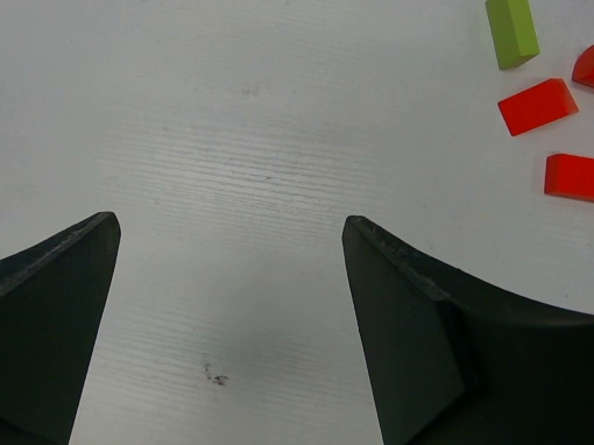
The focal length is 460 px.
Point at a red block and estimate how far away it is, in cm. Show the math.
Pixel: (547, 101)
Opposite edges: (530, 88), (544, 123)
Size in the image = sqrt((544 - 530)^2 + (123 - 88)^2) = 38 px
Actual size ≈ 2.4 cm
Distance from the camera = focal length * actual size / size in the image = 460 * 2.4 / 38 = 29.1 cm
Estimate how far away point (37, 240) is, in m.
0.299
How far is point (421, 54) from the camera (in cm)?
30.6
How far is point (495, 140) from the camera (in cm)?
29.6
